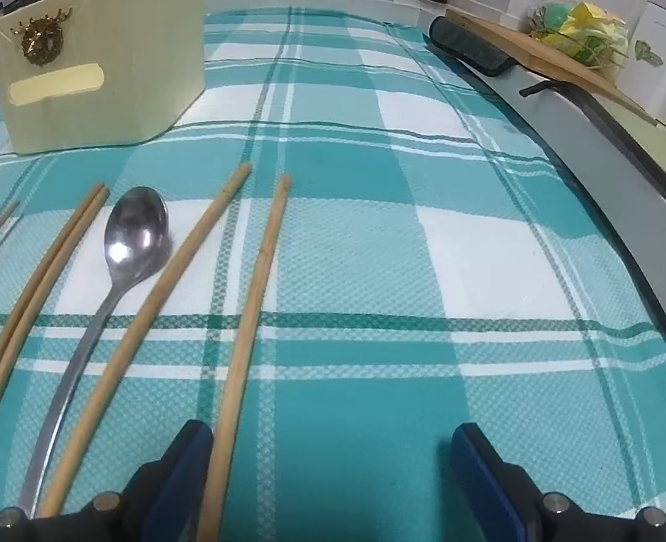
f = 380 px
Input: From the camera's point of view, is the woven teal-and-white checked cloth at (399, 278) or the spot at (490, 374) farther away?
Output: woven teal-and-white checked cloth at (399, 278)
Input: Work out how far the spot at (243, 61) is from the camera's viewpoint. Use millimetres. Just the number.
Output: 355
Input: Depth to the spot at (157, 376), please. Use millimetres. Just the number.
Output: 121
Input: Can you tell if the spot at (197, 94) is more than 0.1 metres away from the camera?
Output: Yes
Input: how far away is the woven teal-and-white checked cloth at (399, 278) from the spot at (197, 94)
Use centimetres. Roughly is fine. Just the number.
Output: 24
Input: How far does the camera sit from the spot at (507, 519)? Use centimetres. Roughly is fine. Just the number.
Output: 6
